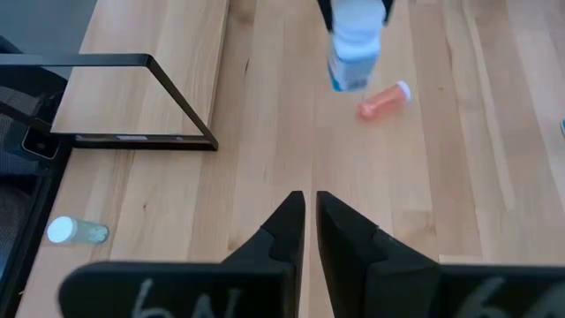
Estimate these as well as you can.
Question: If a visual-servo error is the orange bottle at 384,99's pixel position minus the pale green bottle at 78,231's, does the x part of that error point right or left?
Answer: right

Question: Suppose I rotate this shot 90° clockwise to make it portrait. Will the orange bottle at 384,99 sit higher or lower in the frame than the pale green bottle at 78,231?
Answer: lower

Question: If pixels are streamed from the bottom row upward, does the orange bottle at 384,99 arrive before the pale green bottle at 78,231?
Answer: no

